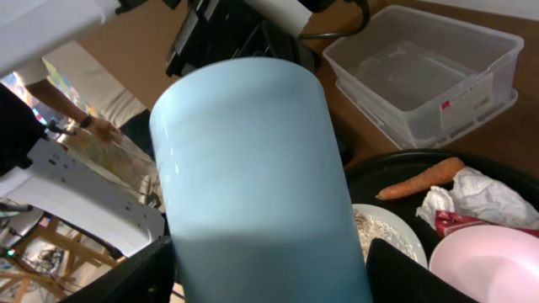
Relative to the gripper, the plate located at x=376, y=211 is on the right.
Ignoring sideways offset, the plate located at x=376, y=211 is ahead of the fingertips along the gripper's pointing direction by 10.4 inches.
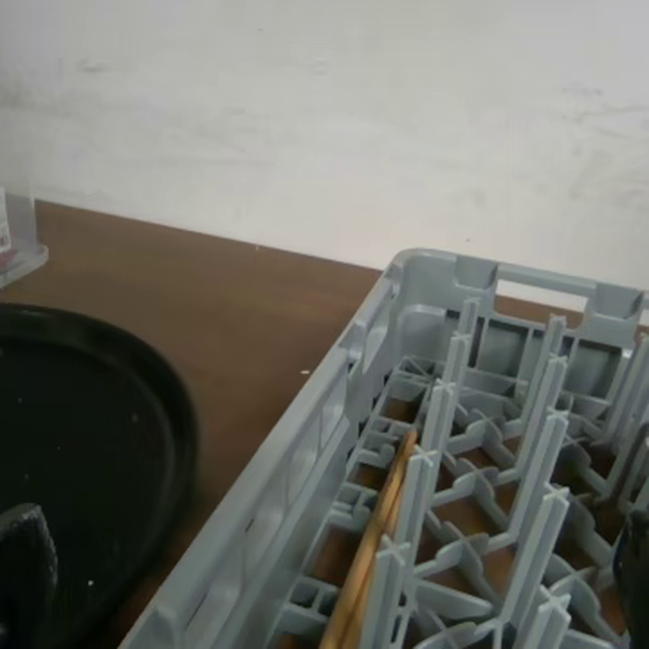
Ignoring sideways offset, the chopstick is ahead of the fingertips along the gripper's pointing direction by 3.9 inches.
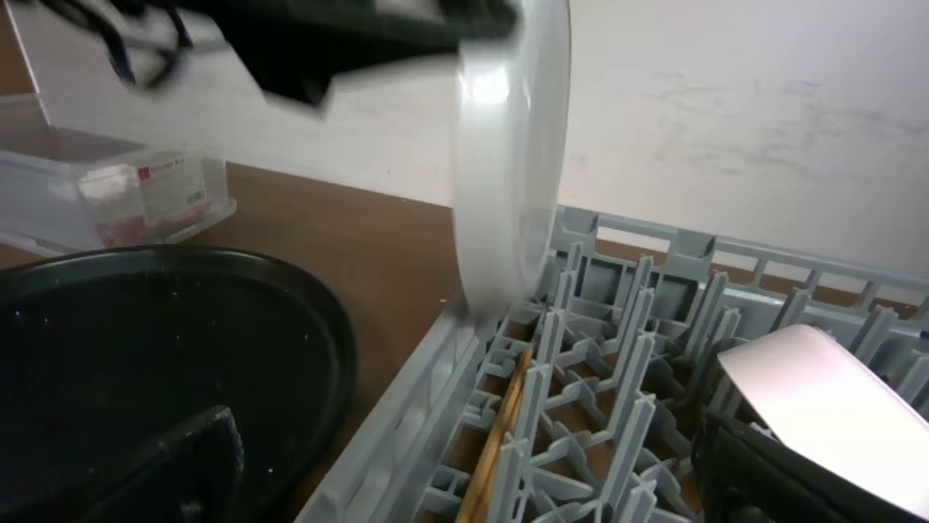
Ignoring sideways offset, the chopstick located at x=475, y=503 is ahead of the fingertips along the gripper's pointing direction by 3.9 inches.
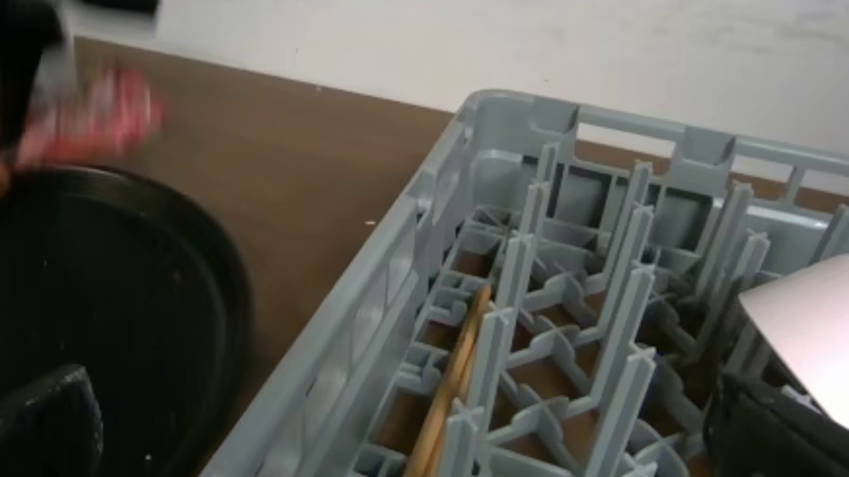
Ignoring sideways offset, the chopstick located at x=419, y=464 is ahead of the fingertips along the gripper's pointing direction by 4.4 inches.
